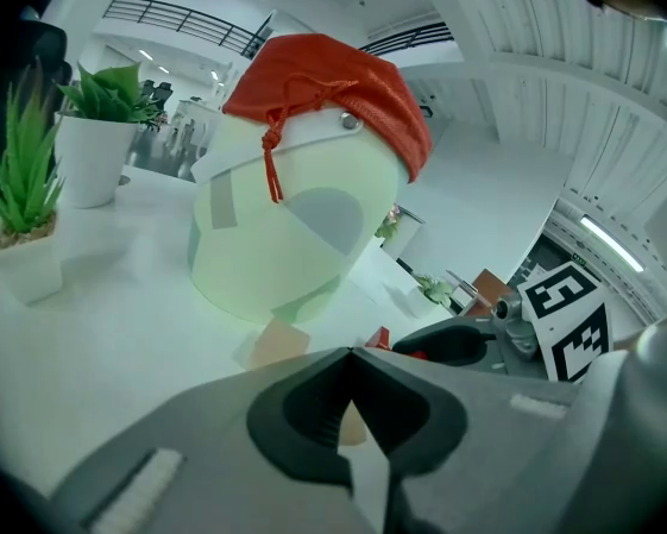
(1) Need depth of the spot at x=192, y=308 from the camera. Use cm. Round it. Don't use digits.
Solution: twelve centimetres
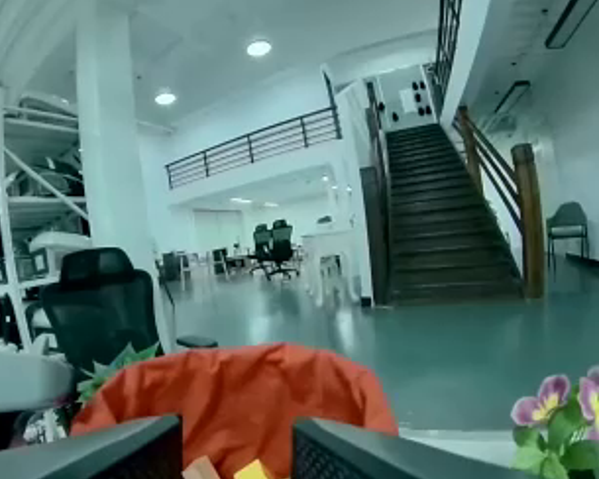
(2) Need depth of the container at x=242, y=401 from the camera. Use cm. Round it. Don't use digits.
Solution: twenty-three centimetres
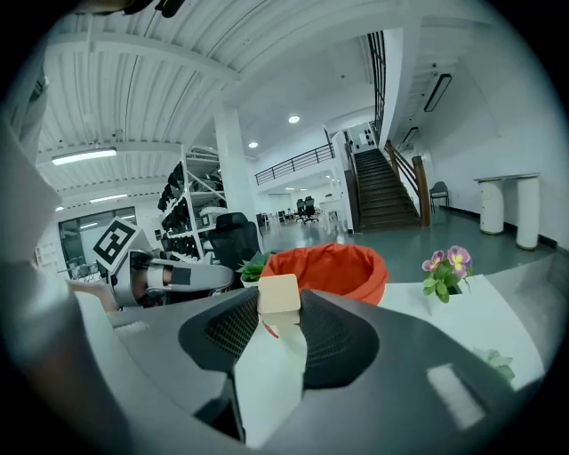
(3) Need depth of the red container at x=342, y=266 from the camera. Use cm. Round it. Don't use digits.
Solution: twenty-five centimetres
